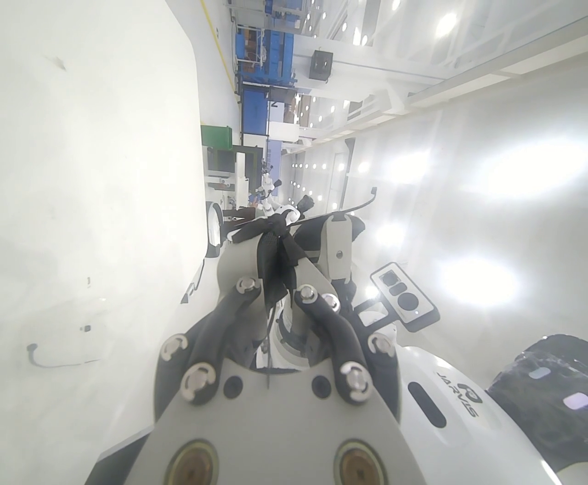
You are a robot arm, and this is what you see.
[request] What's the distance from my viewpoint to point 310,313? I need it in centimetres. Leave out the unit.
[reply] 8.6
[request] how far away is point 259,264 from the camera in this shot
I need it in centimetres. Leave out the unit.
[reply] 12.5
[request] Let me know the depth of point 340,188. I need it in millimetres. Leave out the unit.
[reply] 6159
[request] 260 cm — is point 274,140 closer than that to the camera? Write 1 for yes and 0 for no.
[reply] 0
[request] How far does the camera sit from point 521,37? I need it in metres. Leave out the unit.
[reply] 2.656
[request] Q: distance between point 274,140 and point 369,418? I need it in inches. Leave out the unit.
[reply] 264.1
